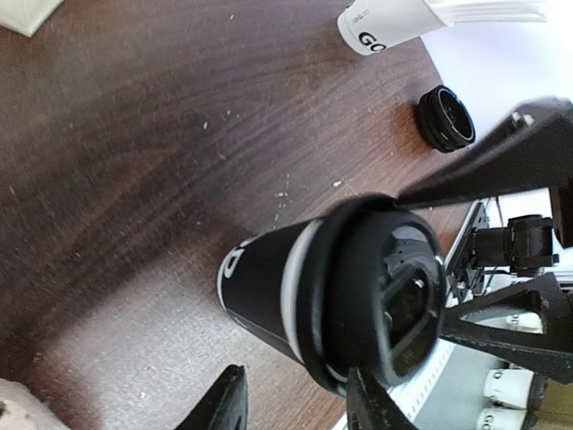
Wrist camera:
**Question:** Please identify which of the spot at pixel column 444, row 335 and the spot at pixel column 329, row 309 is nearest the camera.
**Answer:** That's the spot at pixel column 329, row 309.

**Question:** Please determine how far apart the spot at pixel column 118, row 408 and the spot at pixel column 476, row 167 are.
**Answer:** Estimated: 22 centimetres.

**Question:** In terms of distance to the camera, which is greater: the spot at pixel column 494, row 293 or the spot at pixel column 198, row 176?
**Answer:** The spot at pixel column 198, row 176 is farther.

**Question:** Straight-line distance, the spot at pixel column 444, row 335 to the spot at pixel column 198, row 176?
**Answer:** Straight line: 17 centimetres.

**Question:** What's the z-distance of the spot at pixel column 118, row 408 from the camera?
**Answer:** It's about 14 centimetres away.

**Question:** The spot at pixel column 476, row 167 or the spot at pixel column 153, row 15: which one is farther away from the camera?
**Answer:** The spot at pixel column 153, row 15 sits farther back.

